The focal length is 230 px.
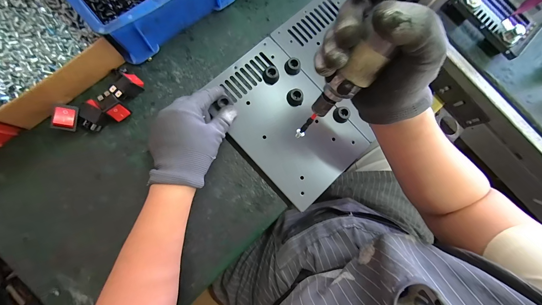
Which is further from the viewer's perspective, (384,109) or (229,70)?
(229,70)

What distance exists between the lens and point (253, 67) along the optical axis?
13.61 inches

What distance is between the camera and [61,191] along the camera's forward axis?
0.308 m

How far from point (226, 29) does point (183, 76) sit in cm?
10.4

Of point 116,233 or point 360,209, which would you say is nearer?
point 116,233

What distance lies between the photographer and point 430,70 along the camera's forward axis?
6.61 inches

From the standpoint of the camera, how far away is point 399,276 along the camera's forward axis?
18.6 cm

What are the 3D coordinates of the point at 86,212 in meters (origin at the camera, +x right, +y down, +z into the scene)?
(-0.247, 0.080, 0.305)

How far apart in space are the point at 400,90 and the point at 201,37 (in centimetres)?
30.3

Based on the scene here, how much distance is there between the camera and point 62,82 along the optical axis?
0.297 meters

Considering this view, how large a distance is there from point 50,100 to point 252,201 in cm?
29.8

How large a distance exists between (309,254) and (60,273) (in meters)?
0.332

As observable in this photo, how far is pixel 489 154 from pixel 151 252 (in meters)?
0.645

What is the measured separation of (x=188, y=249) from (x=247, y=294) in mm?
174

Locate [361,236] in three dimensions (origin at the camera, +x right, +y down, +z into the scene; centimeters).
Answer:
(14.2, 13.2, 35.8)

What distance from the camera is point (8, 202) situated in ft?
0.973

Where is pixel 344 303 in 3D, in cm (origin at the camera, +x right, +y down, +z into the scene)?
(7.2, 14.9, 22.5)

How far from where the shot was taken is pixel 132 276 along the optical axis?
0.747 feet

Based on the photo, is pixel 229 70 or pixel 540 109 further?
pixel 540 109

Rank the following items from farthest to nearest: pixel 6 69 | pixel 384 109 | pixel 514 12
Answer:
pixel 514 12
pixel 6 69
pixel 384 109

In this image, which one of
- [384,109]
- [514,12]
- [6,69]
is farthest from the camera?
[514,12]

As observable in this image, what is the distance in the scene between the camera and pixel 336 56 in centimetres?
17.6

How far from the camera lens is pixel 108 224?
0.309 meters
